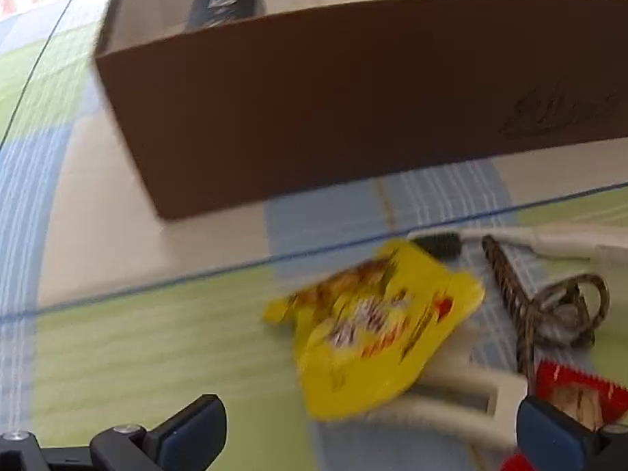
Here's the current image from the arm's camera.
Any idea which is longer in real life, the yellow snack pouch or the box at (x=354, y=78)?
The box
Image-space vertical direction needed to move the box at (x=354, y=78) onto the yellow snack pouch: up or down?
Down
